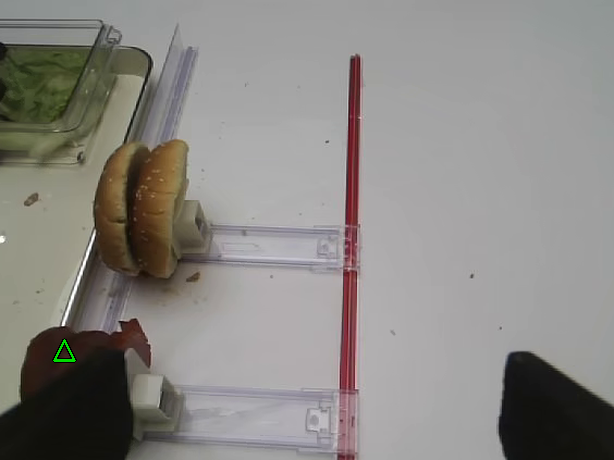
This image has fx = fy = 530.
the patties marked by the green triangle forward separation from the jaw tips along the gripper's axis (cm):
15
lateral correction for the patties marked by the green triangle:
left
